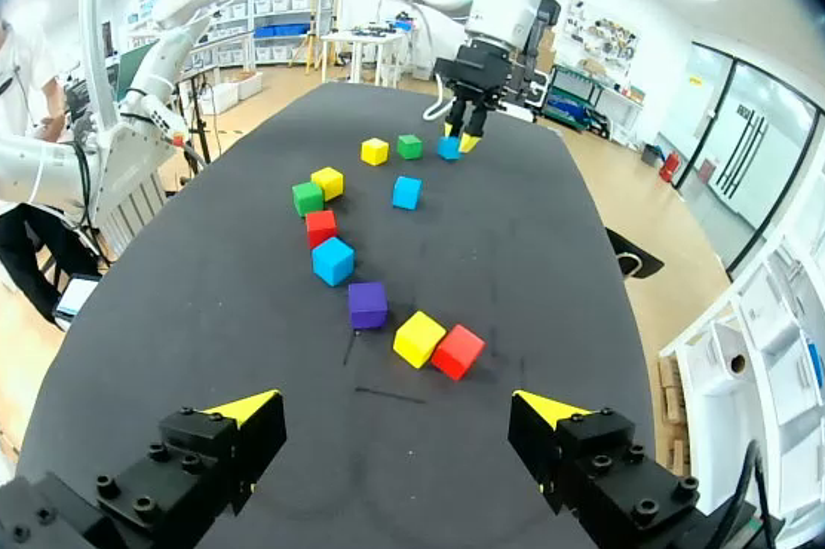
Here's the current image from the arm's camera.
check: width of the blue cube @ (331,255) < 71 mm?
Yep.
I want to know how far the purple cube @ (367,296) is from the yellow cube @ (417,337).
57 mm.
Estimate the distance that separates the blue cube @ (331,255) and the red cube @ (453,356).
146 mm.
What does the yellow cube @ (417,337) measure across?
31 mm.
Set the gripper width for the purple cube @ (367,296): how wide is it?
31 mm.
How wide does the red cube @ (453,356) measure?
42 mm.
